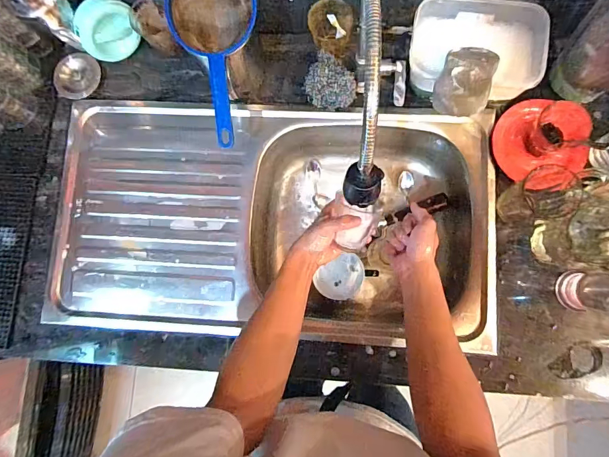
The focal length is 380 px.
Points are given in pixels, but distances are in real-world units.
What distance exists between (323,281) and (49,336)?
48.4cm

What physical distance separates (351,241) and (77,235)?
486 millimetres

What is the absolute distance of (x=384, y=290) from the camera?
28.62 inches

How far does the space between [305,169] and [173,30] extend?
33.0cm

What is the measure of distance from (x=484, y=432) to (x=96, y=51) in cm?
81.2

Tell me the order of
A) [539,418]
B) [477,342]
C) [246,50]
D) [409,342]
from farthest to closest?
[539,418], [246,50], [477,342], [409,342]

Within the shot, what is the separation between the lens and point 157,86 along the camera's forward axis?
71.6 centimetres

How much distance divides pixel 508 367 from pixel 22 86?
3.068 feet

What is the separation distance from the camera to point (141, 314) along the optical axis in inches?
25.27

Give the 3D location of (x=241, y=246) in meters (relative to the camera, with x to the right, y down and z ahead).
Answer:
(-0.105, 0.030, 0.647)

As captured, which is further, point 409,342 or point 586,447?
point 586,447

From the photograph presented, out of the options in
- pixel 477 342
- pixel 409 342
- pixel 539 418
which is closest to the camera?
pixel 409 342

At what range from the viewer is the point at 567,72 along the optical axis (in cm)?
59.4

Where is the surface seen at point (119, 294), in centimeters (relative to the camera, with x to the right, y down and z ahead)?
(-30.9, 11.1, 65.0)

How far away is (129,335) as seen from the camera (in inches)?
25.87

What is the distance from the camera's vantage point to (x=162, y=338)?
65.0 centimetres

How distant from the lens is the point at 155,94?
2.357 feet

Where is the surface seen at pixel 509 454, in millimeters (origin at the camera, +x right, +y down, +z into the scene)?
(694, 765, 1251)

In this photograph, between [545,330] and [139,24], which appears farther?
[139,24]

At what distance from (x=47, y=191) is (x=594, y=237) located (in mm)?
928

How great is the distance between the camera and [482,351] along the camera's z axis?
1.888 ft

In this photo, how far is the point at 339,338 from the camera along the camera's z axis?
62.1 centimetres

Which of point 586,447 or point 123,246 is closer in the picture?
point 123,246
